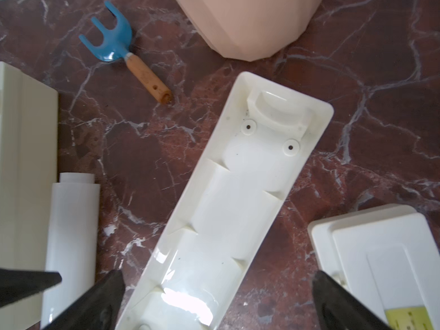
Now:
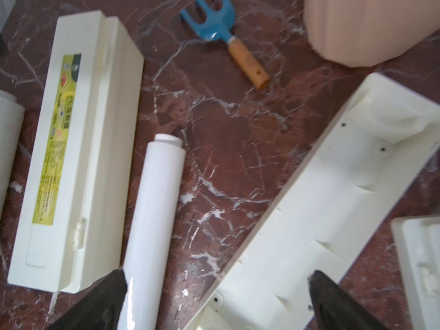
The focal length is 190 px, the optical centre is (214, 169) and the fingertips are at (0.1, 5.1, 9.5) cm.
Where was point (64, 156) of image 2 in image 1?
out of view
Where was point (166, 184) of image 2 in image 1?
[75, 223]
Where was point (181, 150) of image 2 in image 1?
[91, 185]
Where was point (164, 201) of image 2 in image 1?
[76, 241]
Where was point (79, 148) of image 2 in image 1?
out of view
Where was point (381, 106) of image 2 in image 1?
[272, 102]
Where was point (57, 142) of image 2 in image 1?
out of view
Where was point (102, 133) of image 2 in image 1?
out of view
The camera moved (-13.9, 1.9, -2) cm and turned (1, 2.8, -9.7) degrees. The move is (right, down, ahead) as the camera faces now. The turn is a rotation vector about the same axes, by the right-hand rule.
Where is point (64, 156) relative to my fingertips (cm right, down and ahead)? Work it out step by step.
In image 1: out of view, so can't triangulate
Estimated depth ~ 23.6 cm
Right of the camera = (x - centre x) * depth / focal length = (64 - 214) * 23.6 / 190 = -18.6 cm
Down from the camera = (y - centre y) * depth / focal length = (156 - 169) * 23.6 / 190 = -1.6 cm
Offset = (right, down, depth) - fingertips = (-18.6, -1.6, 23.6) - (0.1, 5.1, 9.5) = (-18.7, -6.7, 14.1) cm
Between the fingers? no
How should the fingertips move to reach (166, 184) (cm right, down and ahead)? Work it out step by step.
In image 1: (75, 223)
Lens distortion: small
Corrected for the turn = (75, 223) rotated by (-1, -2.8, 9.7) degrees = (52, 203)
Disparity in x = 52 - 166 = -114 px
Pixels from centre = 52 - 214 = -162 px
Depth = (focal length * move right - pixels from centre * move ahead) / disparity = (190 * (-13.9) - (-162) * (-2)) / (-114) = (-2641 - 324) / (-114) = -2965 / (-114) = 26.0 cm
Right of the camera ~ -6.6 cm
Down from the camera ~ 1.9 cm
Offset = (right, down, depth) - fingertips = (-6.6, 1.9, 26.0) - (0.1, 5.1, 9.5) = (-6.7, -3.2, 16.5) cm
Between the fingers? no
